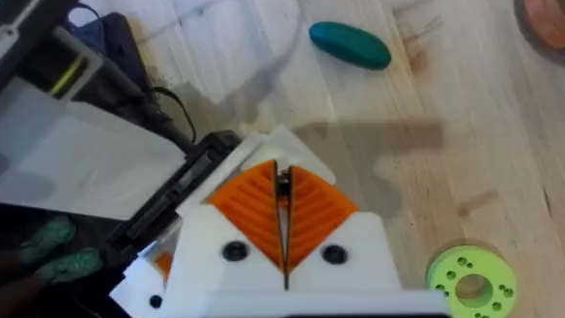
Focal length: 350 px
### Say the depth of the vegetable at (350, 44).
approximately 36.5 centimetres

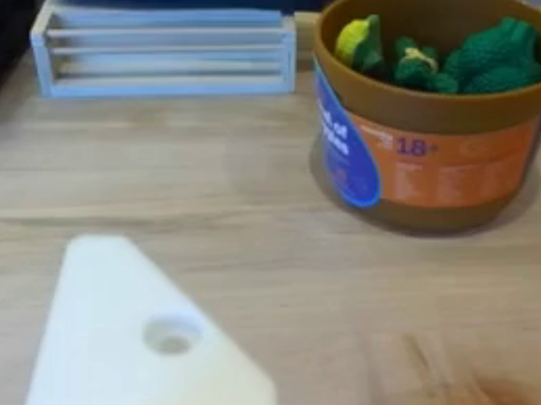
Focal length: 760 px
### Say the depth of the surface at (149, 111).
approximately 53.7 centimetres

